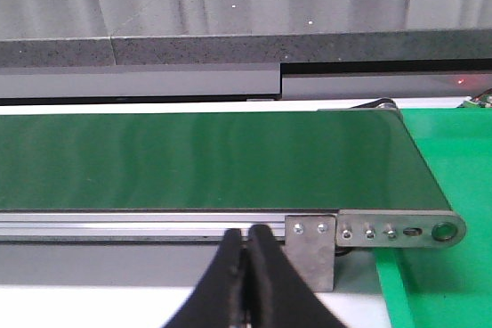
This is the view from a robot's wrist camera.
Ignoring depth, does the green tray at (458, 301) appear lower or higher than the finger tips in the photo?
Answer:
The green tray at (458, 301) is lower in the photo.
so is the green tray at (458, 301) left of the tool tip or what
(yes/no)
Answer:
no
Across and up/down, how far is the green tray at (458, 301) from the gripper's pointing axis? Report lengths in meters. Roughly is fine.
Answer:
It's 0.14 meters right and 0.14 meters down in the gripper's frame.
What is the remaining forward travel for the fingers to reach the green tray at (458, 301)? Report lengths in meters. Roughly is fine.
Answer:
0.15 meters more.
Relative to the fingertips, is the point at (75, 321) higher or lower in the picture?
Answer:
In the picture, the point at (75, 321) appears lower than the fingertips.
